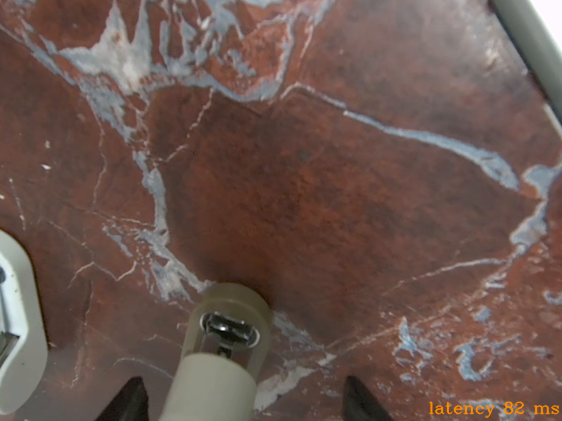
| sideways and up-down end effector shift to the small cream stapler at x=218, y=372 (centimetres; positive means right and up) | [-0.6, 1.7] |
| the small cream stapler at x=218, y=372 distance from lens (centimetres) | 8.1 |
